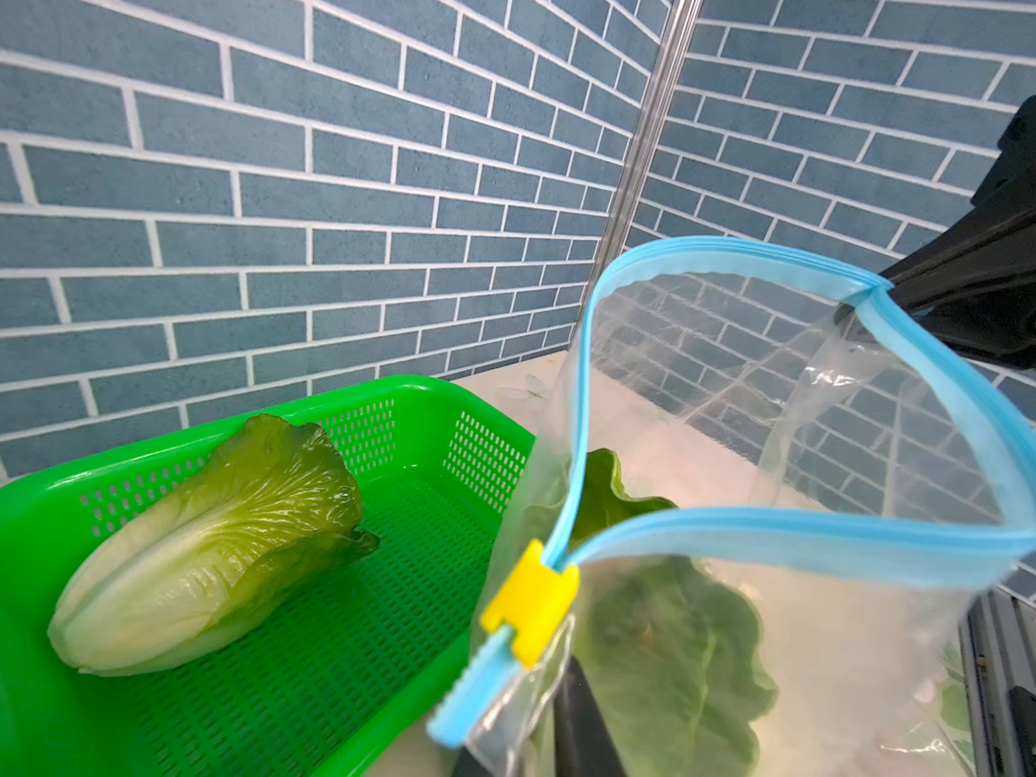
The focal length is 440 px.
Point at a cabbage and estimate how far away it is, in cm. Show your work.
Pixel: (186, 579)
Opposite edges: (162, 498), (249, 631)
Size in pixels = √((249 − 162)² + (631 − 498)²) = 159 px
Real size ≈ 9.7 cm
Distance from the camera = focal length × real size / size in pixels = 440 × 9.7 / 159 = 26.8 cm
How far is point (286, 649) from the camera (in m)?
0.31
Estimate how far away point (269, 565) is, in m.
0.28
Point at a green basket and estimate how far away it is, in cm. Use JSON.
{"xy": [299, 702], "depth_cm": 29.1}
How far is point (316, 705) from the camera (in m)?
0.29
